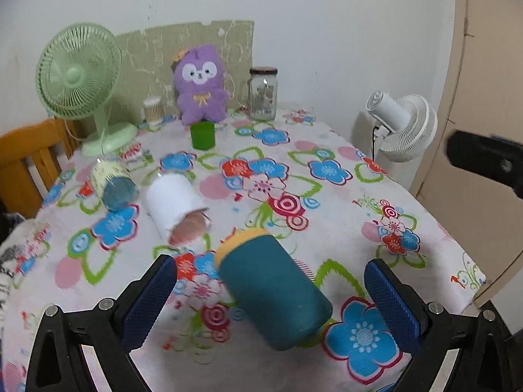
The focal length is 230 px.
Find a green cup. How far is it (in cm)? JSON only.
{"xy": [203, 133], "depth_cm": 42.6}
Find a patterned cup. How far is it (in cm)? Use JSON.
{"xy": [114, 184], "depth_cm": 27.0}
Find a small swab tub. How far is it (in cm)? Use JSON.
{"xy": [152, 110], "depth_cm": 54.4}
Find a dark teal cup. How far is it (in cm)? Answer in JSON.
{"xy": [272, 290], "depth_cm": 16.6}
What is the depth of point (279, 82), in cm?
67.5
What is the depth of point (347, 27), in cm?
61.2
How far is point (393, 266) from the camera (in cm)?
24.2
